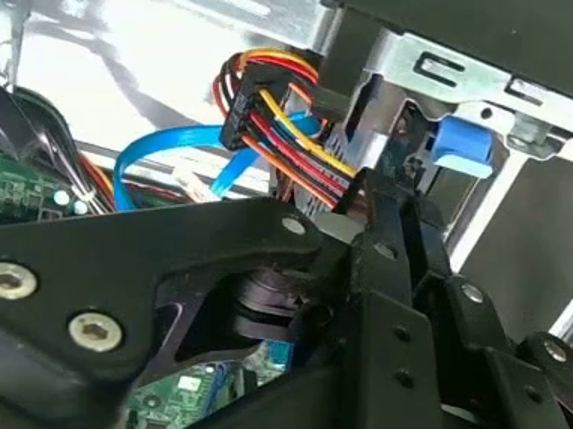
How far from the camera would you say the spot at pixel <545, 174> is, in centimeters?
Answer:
24.7cm
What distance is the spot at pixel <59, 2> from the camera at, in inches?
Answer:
11.5in
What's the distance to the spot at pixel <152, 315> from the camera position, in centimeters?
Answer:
7.7cm
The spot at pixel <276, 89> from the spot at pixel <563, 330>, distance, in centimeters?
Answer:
12.1cm
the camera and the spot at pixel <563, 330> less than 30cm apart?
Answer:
yes
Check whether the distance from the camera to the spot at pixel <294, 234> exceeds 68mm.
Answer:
yes
